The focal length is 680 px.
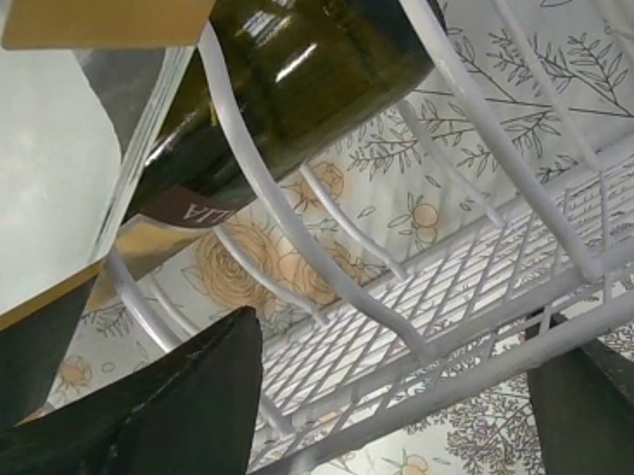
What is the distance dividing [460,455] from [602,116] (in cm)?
15.6

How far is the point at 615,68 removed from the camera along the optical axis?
0.223 metres

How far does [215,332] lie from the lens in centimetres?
12.8

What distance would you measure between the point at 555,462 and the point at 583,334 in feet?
0.087

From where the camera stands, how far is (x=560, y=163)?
239mm

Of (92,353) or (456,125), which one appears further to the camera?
(92,353)

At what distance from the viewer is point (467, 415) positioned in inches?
11.16

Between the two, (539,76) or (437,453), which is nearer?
(539,76)

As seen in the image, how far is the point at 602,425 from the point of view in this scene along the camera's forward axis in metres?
0.090

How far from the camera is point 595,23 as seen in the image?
0.221 metres

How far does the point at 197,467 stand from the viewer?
105mm

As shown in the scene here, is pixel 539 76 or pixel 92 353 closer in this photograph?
pixel 539 76

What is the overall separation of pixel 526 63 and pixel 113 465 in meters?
0.202

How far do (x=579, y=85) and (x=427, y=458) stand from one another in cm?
17.2

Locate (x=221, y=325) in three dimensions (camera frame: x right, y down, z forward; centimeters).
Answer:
(-1.8, 1.7, 13.3)

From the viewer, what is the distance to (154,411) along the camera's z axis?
9.1cm

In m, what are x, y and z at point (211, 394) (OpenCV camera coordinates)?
(-0.017, 0.025, 0.112)

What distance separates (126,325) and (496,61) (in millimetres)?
212

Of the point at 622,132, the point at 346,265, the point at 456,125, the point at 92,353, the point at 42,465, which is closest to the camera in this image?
the point at 42,465

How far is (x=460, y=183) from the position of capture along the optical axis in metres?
0.254

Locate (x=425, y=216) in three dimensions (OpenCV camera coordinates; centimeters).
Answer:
(4.3, -0.8, 26.4)

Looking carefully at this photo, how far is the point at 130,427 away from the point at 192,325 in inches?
9.07

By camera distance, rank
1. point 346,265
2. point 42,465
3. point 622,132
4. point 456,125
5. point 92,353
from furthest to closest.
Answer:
point 92,353
point 346,265
point 456,125
point 622,132
point 42,465
